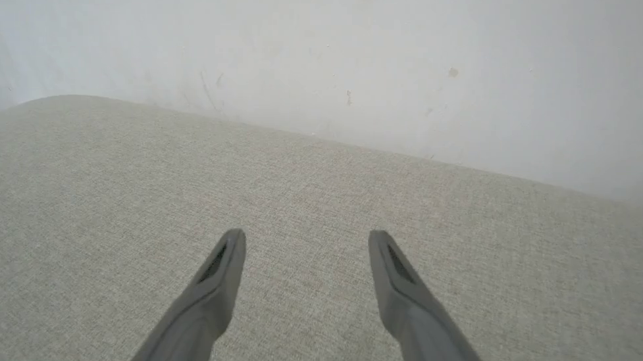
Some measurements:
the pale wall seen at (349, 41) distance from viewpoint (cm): 40
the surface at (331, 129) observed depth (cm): 49
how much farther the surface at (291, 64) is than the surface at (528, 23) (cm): 14
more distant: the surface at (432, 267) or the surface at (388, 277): surface at (432, 267)
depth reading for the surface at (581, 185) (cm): 37
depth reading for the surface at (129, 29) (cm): 57
